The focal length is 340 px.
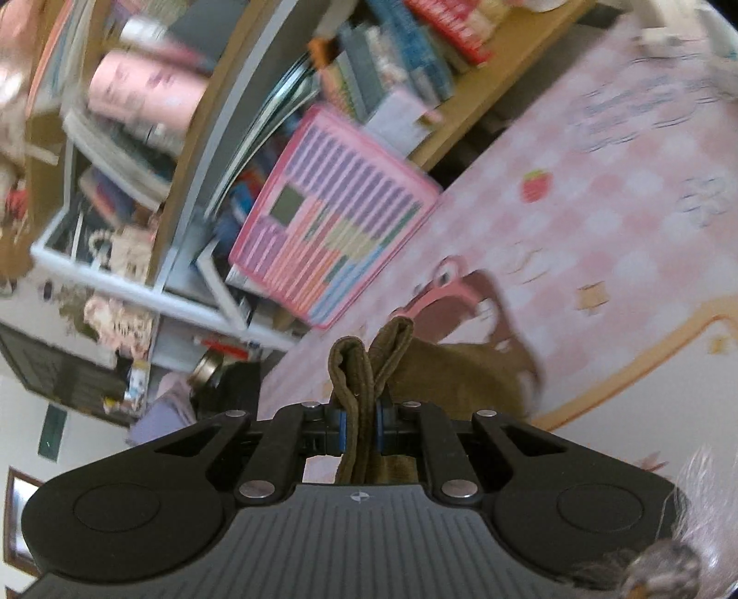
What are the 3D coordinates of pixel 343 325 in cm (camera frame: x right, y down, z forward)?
(-2.1, 3.1, 54.2)

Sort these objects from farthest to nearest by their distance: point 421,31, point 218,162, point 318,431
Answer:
point 218,162
point 421,31
point 318,431

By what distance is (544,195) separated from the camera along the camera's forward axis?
281 millimetres

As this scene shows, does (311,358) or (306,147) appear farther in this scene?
(311,358)

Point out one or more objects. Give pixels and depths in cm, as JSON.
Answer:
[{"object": "pink checked cartoon-print sheet", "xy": [599, 194], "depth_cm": 22.7}]

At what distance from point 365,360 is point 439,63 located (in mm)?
430

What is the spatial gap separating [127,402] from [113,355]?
0.26 metres

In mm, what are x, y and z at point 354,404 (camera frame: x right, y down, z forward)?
(-1, 33, 113)

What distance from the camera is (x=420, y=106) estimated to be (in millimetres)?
387

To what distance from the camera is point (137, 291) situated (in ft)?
1.83

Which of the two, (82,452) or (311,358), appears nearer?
(311,358)

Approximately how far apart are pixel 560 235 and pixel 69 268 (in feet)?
2.52

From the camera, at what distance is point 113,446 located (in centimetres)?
199.6

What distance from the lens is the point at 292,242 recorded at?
0.51 metres

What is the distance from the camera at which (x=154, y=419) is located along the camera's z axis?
0.72m

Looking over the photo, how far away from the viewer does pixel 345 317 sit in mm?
547

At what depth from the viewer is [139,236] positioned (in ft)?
1.67

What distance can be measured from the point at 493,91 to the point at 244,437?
0.43 metres
